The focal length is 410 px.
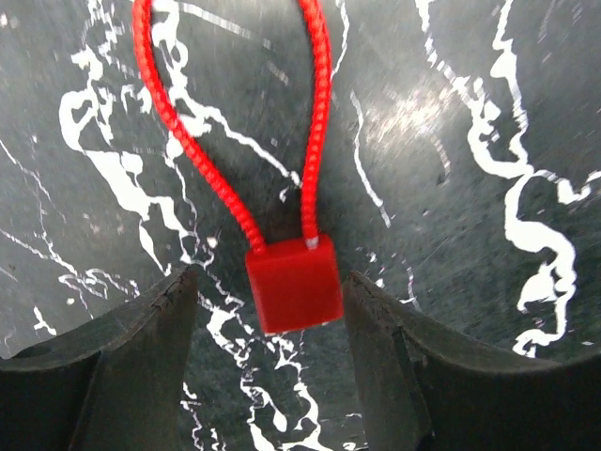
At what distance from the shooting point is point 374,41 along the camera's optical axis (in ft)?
0.45

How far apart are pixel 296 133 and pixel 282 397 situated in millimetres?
134

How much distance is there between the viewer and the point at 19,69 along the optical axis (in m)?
0.13

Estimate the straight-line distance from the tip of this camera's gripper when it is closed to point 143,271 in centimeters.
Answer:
5.9

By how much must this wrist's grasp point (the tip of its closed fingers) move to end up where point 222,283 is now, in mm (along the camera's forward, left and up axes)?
(25, 22, -6)

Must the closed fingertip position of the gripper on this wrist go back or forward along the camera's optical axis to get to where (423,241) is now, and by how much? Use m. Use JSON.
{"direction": "forward", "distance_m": 0.020}

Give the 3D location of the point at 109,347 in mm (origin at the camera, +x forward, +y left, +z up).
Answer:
(75, 37, -23)

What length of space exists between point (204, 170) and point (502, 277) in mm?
133

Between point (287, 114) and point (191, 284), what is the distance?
0.226 ft

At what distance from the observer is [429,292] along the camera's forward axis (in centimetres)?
18.0

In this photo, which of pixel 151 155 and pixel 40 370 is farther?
pixel 151 155

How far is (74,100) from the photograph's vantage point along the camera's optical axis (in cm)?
13.8

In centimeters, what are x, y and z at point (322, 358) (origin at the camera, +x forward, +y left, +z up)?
(19.5, -1.0, -6.4)

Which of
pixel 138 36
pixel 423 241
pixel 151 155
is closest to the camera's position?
pixel 138 36

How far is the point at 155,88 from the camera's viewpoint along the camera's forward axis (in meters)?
0.14

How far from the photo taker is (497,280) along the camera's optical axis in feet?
0.59

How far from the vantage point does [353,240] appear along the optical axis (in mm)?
167

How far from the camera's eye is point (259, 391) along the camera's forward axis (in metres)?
0.20

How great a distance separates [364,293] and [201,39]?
0.317 feet

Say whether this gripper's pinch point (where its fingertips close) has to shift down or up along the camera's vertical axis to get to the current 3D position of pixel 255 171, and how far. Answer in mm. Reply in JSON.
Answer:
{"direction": "up", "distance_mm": 39}

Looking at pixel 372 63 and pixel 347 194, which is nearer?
pixel 372 63

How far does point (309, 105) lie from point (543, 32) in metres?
0.08

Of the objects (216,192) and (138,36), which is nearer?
(138,36)

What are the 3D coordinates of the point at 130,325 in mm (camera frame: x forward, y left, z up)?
(89, 38, -23)

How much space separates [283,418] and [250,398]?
0.02m

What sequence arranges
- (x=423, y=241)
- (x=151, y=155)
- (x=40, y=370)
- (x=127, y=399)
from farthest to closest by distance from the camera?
(x=423, y=241) → (x=151, y=155) → (x=127, y=399) → (x=40, y=370)

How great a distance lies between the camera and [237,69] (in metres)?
0.14
